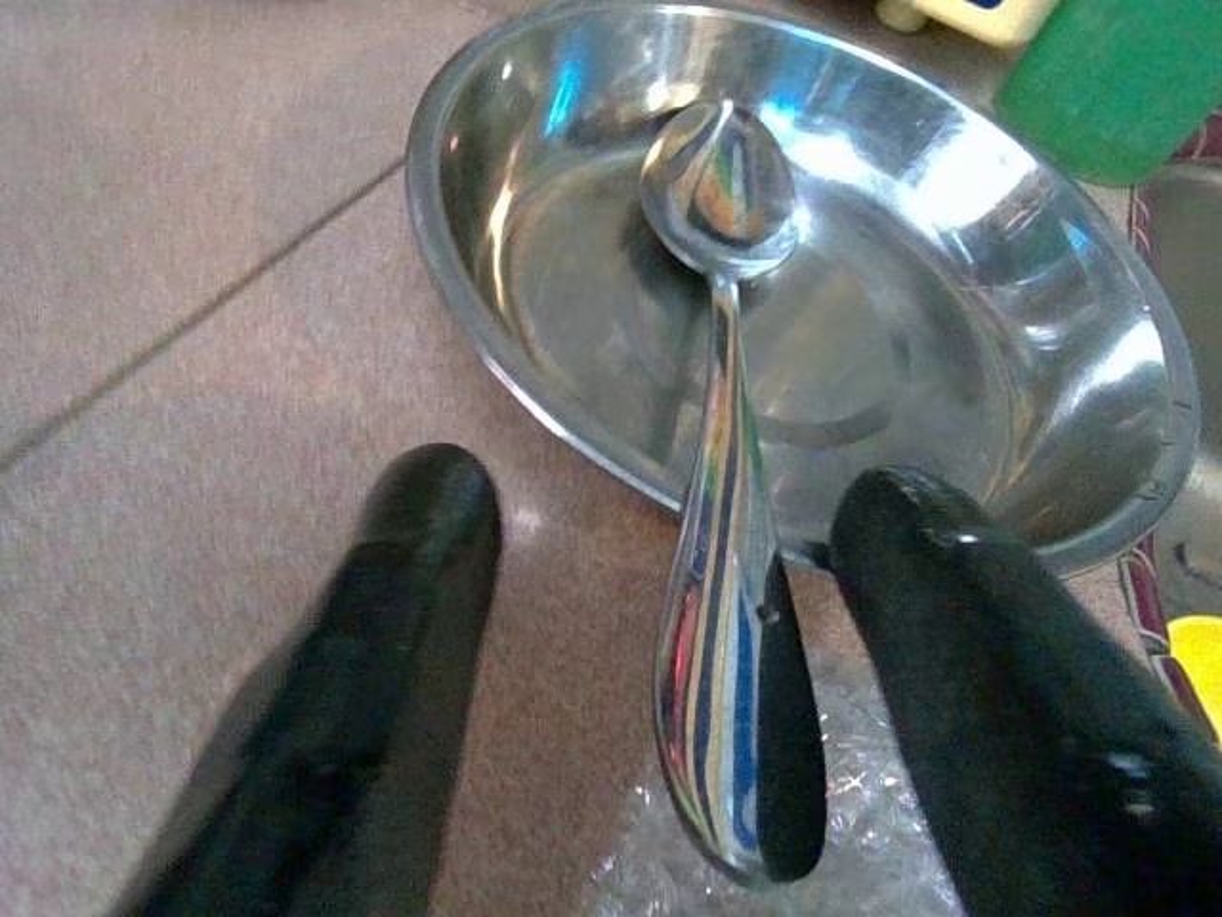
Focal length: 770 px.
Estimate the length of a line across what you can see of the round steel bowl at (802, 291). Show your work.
Real span ~ 15.9 cm
Opposite edges: (410, 141), (1194, 442)
Apparent span = sqrt((1194 - 410)**2 + (442 - 141)**2) = 840 px
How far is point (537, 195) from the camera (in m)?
0.176
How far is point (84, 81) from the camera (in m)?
0.172
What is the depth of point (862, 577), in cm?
9.8
